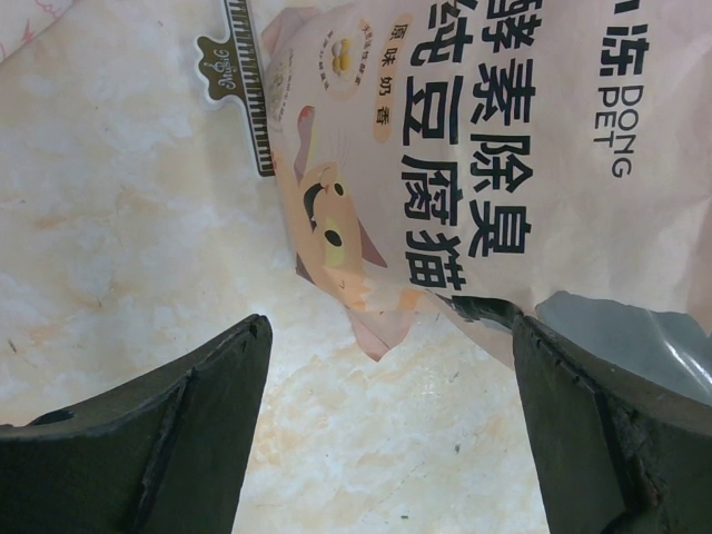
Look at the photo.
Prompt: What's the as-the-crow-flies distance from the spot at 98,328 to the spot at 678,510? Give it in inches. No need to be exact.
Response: approx. 14 in

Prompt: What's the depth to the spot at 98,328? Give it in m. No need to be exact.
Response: approx. 0.33 m

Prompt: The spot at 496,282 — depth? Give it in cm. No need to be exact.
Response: approx. 19 cm

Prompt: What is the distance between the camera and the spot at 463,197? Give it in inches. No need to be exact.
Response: approx. 7 in

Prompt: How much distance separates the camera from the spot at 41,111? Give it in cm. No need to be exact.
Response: approx. 32 cm

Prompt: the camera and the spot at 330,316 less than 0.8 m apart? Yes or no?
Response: yes

